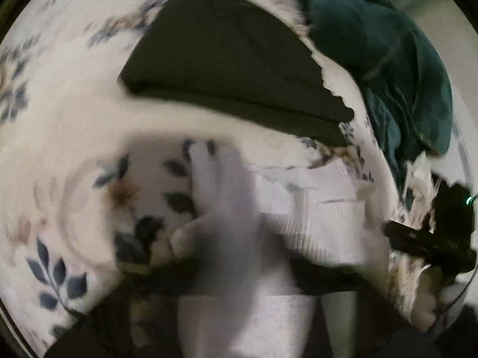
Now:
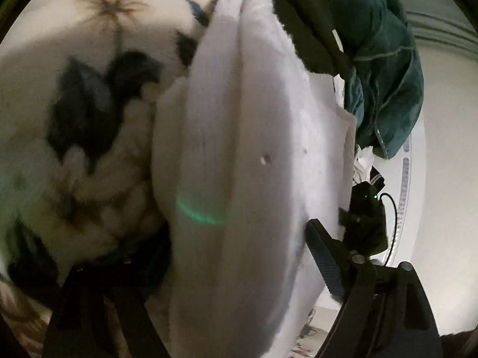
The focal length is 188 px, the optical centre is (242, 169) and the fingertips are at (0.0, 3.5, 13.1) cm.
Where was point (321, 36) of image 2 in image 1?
[301, 111]
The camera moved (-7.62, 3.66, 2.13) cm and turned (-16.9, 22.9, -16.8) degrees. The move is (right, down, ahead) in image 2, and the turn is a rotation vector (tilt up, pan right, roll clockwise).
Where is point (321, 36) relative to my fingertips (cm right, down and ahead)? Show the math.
In image 1: (301, 111)
Lens distortion: too large to triangulate
Depth by eye ≈ 15.6 cm
Right of the camera ≈ 8.8 cm
Down from the camera ≈ -15.0 cm
Offset = (right, down, depth) − fingertips = (8.8, -15.0, 15.6) − (0.0, 3.5, 13.1) = (8.8, -18.5, 2.5) cm
Would closing now pinch that exact spot? no
